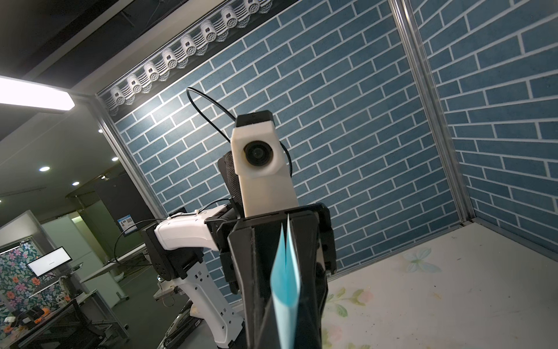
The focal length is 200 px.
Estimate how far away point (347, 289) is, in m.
0.62
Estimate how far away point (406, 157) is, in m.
0.67
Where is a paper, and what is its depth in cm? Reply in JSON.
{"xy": [287, 303], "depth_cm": 8.4}
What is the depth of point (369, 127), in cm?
65.0
